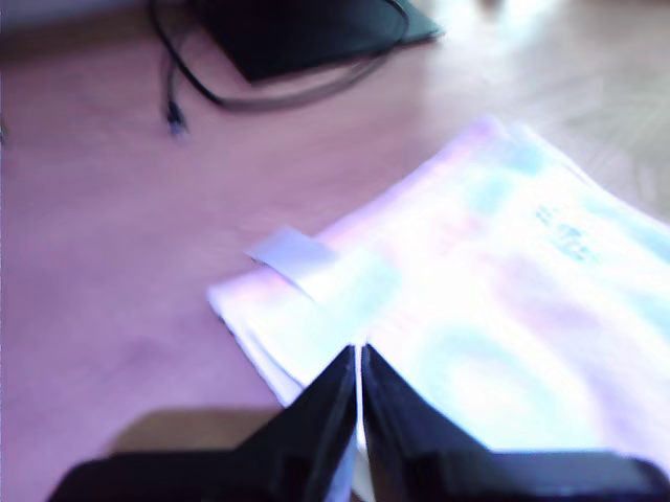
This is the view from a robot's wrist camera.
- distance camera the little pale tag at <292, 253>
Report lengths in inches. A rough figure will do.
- 10 in
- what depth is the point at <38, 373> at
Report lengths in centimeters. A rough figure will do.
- 20 cm
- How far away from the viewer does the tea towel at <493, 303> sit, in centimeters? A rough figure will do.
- 25 cm
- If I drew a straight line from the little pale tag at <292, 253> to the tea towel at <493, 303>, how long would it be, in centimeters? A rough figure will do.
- 11 cm
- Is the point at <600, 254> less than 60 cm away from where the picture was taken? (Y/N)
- Y
